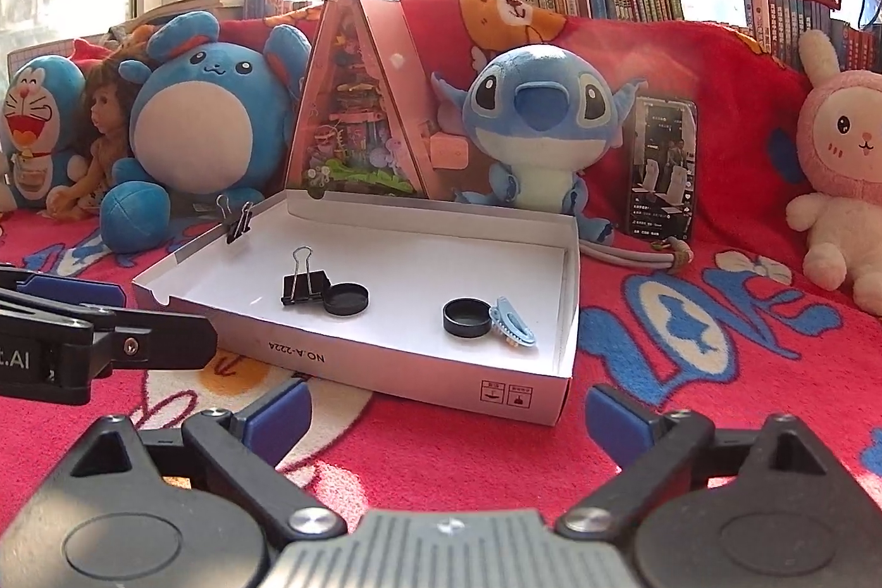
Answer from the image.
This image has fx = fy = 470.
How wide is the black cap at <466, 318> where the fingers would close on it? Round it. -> 0.03 m
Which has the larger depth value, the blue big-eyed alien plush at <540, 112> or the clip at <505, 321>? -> the blue big-eyed alien plush
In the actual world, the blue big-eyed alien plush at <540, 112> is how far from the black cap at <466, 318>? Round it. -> 0.20 m
